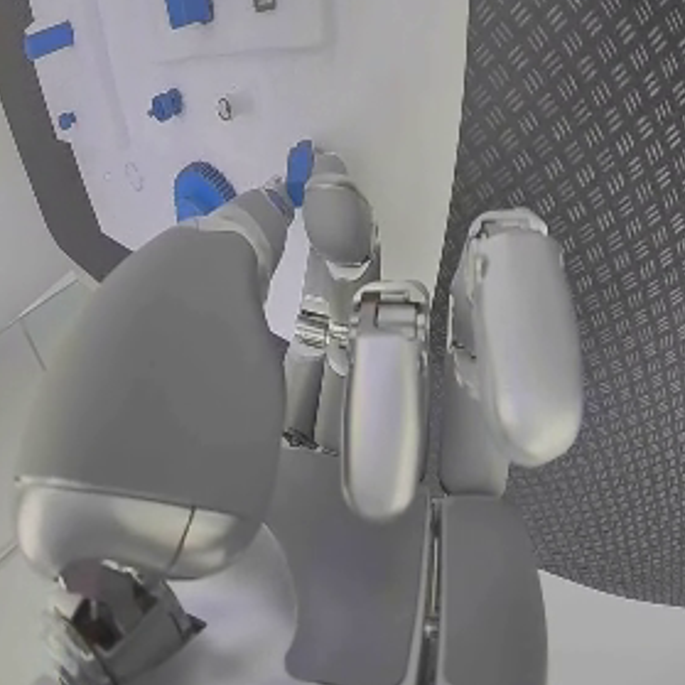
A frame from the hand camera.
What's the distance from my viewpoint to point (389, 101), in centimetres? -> 11.3 cm.
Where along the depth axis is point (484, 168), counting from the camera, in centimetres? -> 12.0 cm.
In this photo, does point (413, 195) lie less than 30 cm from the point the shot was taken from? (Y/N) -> Y.
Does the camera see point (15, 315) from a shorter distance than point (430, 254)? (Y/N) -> N.
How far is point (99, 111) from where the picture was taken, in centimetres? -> 17.8 cm.
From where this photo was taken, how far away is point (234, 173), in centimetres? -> 17.2 cm.
